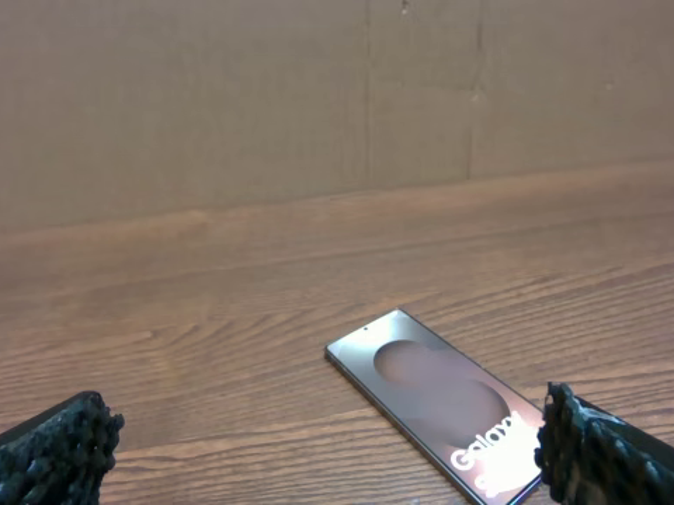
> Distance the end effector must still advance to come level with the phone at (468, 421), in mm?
139mm
